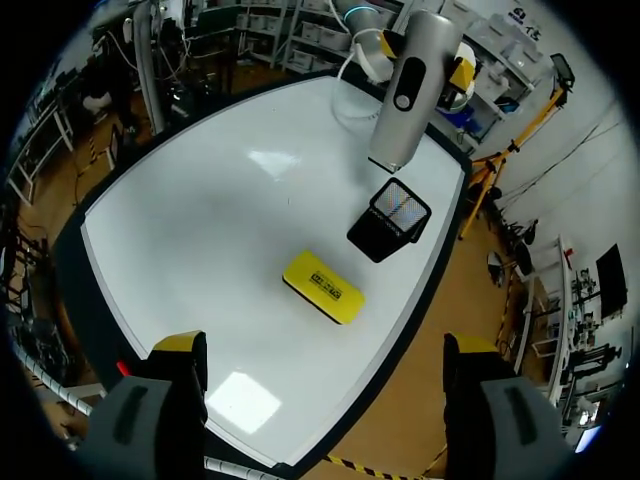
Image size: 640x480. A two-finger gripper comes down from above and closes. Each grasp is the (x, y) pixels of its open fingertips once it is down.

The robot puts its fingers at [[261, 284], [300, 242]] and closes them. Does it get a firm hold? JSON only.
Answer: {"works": false, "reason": "slips"}

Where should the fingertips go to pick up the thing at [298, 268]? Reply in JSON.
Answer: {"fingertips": [[294, 308], [334, 264]]}

